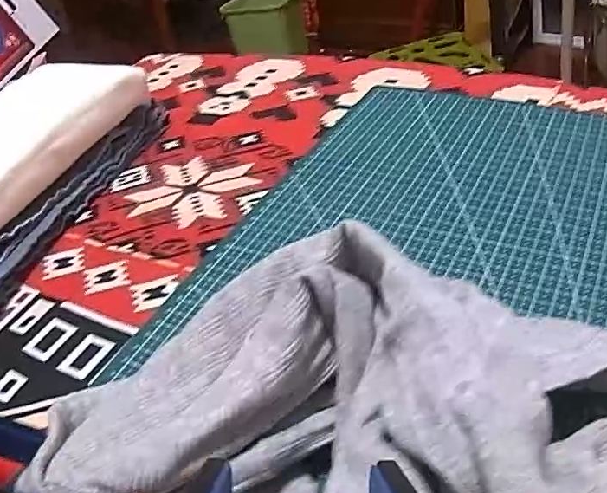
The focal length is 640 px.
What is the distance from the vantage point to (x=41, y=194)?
17.51 inches

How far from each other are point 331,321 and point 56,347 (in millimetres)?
189

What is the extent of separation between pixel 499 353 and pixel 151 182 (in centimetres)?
35.2

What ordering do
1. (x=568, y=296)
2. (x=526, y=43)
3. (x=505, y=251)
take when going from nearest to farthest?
(x=568, y=296), (x=505, y=251), (x=526, y=43)

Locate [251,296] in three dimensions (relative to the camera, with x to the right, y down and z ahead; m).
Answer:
(-0.021, 0.021, 0.263)

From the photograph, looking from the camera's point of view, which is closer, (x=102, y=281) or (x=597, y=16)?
(x=102, y=281)

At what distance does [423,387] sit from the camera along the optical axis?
0.641 ft

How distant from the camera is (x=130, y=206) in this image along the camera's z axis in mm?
465

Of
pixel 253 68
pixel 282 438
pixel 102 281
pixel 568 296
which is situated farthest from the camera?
pixel 253 68

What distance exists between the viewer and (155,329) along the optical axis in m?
0.348

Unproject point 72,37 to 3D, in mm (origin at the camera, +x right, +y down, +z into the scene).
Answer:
(-1155, -1076, 2974)

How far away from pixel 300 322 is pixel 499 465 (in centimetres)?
10.3

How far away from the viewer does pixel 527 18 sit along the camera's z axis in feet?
6.106

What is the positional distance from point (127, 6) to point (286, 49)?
0.886 meters

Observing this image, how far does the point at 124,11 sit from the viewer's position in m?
2.508

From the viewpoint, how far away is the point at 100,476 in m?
0.219

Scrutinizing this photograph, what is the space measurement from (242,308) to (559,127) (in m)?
0.320

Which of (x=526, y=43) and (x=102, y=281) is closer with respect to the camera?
(x=102, y=281)

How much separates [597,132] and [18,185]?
0.424m

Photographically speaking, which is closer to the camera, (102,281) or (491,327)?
(491,327)

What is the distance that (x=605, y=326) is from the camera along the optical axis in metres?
0.292

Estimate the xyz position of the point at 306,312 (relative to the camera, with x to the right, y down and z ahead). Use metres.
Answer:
(0.001, 0.025, 0.246)

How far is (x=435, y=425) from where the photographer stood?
183 mm
